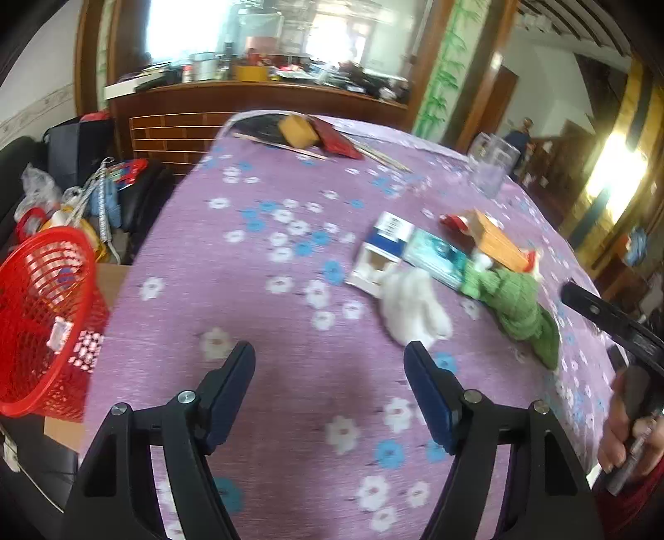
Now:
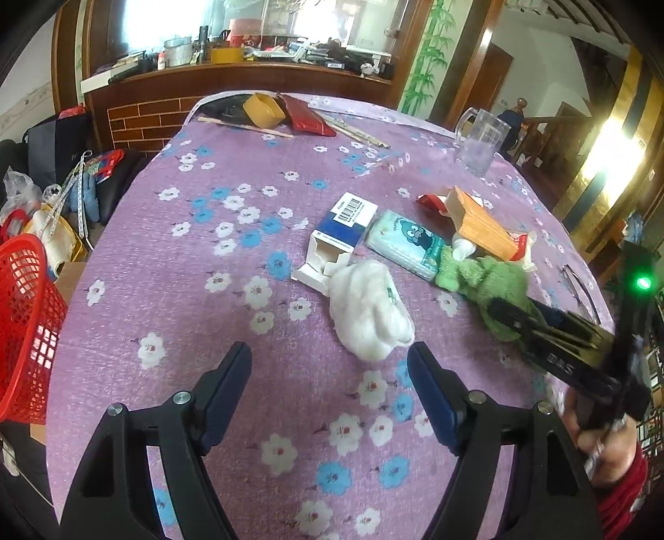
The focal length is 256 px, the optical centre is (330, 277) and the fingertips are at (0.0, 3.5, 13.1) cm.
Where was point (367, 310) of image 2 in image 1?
[418, 309]
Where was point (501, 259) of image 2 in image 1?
[514, 271]
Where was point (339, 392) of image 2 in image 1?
[391, 379]
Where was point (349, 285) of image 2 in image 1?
[401, 288]
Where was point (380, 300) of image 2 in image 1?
[429, 300]
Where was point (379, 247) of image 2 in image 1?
[414, 260]
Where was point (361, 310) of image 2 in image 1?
[412, 308]
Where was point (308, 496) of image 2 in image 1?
[369, 471]
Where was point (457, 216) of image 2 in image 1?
[477, 234]
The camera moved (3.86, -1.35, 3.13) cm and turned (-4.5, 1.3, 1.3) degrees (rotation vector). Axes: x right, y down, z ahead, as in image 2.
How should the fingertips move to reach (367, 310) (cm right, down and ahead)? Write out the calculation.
In image 1: (418, 309)
Lens distortion: too large to triangulate
Depth by eye ≈ 15.0 cm
Right of the camera = (x - centre x) · depth / focal length = (367 - 330) · 15.0 / 256 = 2.2 cm
Down from the camera = (y - centre y) · depth / focal length = (310 - 277) · 15.0 / 256 = 1.9 cm
Offset = (right, down, depth) - fingertips = (2.2, 1.9, 15.0) - (0.0, 3.5, 13.1) = (2.2, -1.6, 1.9) cm
Between the fingers? no
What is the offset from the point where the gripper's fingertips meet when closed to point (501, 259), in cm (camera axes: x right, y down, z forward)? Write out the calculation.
In image 1: (514, 271)
Lens distortion: too large to triangulate
Depth by eye ≈ 25.5 cm
Right of the camera ≈ 20.4 cm
Down from the camera ≈ -2.1 cm
Offset = (right, down, depth) - fingertips = (20.4, -2.1, 25.5) - (0.0, 3.5, 13.1) = (20.4, -5.6, 12.4) cm
Between the fingers? no
